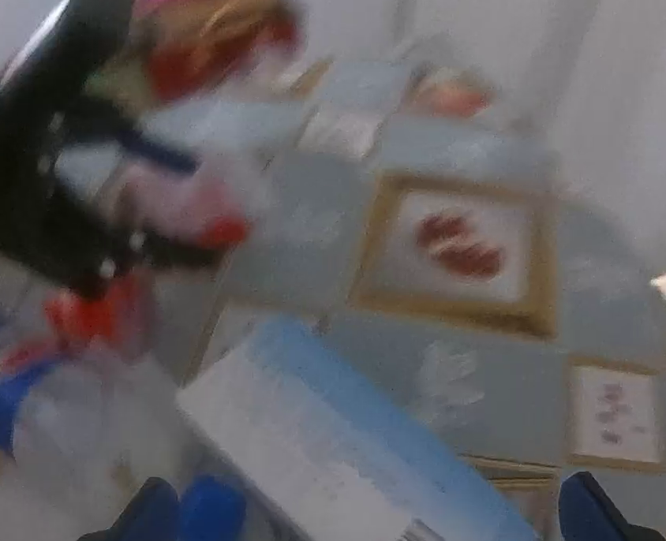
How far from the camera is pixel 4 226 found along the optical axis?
17.8cm

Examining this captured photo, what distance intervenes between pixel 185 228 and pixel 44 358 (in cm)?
13.2

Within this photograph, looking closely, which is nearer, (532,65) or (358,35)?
(532,65)

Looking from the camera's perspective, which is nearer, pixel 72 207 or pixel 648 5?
pixel 72 207

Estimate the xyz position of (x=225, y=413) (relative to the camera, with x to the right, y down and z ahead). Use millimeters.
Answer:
(-45, 57, 188)

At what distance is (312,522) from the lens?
16.0 centimetres

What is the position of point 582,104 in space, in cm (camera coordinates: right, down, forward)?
(47.6, -34.6, 82.0)

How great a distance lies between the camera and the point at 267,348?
8.28 inches

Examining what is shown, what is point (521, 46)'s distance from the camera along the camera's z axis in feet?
2.879

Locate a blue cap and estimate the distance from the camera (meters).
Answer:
(212, 515), 0.164 meters

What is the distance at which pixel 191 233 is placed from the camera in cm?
29.7

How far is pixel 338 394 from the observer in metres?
0.199

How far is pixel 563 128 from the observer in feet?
2.913

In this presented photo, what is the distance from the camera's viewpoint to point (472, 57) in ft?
3.320

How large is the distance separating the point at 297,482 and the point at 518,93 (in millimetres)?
994

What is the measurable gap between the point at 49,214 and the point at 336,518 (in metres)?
0.174

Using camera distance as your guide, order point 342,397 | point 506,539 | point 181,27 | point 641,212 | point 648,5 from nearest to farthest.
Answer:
point 506,539 → point 342,397 → point 648,5 → point 641,212 → point 181,27

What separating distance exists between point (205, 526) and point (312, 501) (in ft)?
0.143
